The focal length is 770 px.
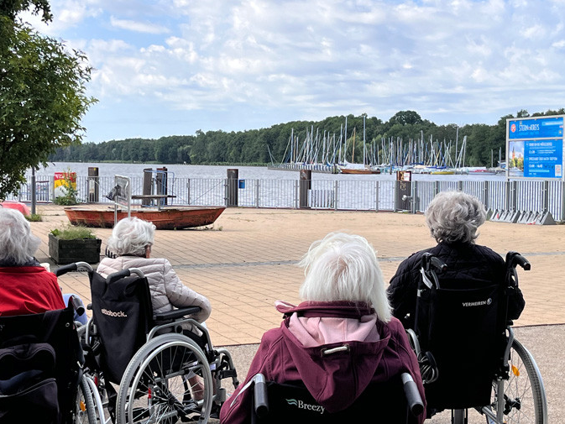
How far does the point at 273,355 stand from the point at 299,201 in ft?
101

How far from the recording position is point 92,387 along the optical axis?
356cm

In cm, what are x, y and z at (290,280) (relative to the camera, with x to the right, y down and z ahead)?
(11, 90, 1006)

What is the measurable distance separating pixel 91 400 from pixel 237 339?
317 cm

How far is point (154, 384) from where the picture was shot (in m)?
4.06

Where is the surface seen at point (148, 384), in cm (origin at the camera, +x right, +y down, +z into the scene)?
(-71, 92, 407)

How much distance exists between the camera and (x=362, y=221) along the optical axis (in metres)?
23.8

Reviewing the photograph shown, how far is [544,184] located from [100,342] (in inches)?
843

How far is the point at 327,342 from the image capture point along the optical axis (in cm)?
231

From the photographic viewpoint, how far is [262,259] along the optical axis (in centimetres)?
1264

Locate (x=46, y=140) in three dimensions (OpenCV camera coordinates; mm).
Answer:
(-3296, -997, 10693)

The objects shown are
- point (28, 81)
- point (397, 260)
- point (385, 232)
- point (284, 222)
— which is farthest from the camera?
point (284, 222)

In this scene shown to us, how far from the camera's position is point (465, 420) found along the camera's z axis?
404cm

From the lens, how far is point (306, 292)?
8.03 ft

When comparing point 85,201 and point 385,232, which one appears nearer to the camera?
point 385,232

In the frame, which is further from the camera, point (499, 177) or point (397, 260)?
point (499, 177)

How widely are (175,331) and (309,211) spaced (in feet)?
82.8

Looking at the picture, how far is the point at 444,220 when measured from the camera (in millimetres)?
3814

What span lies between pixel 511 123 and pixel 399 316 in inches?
886

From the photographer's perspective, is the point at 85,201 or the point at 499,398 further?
the point at 85,201

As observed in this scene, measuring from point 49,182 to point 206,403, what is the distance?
29039 millimetres

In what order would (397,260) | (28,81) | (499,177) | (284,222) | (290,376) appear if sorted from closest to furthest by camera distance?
(290,376) → (28,81) → (397,260) → (284,222) → (499,177)

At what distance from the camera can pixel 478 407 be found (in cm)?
375
